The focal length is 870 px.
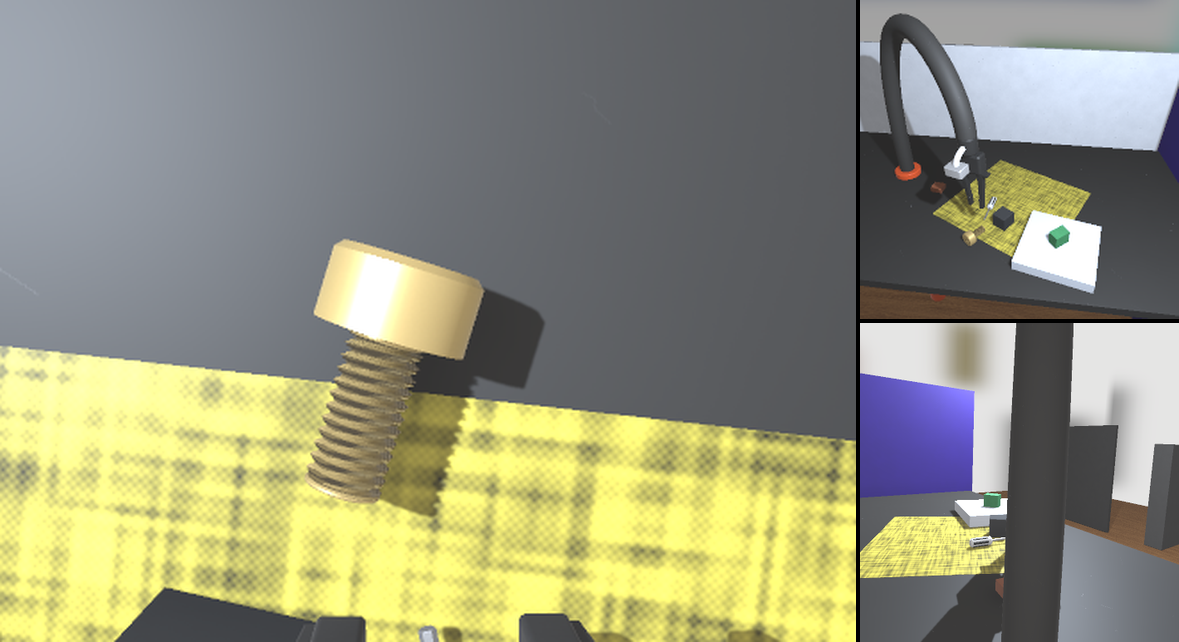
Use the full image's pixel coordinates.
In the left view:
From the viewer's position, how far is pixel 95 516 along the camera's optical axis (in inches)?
9.16

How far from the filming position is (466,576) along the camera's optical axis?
9.14 inches

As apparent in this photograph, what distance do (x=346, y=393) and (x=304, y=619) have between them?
0.224 feet

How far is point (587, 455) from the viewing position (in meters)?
0.23

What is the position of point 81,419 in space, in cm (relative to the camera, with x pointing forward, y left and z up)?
(23.2, 9.4, -2.7)

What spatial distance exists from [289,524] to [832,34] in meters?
0.19

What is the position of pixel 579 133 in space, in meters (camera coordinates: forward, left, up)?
(0.228, -0.039, 0.049)

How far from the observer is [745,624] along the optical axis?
0.761 ft

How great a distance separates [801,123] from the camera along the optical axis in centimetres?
22.8

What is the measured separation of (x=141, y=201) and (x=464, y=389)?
0.10m

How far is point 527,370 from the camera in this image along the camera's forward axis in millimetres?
230

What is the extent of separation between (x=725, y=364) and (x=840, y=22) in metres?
0.09

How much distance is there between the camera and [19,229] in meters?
0.23

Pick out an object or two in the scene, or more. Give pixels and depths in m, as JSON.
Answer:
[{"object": "bolt", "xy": [382, 368], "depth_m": 0.204}]

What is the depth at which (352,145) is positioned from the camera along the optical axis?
22.9cm
